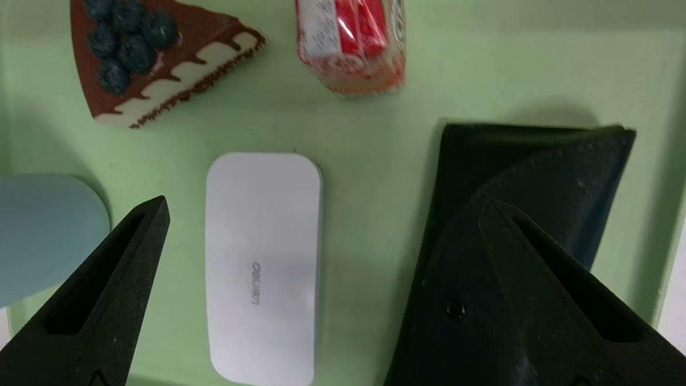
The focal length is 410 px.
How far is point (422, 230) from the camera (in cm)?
21.6
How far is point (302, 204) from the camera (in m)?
0.202
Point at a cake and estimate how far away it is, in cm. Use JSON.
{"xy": [159, 48], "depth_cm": 18.7}
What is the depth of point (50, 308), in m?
0.077
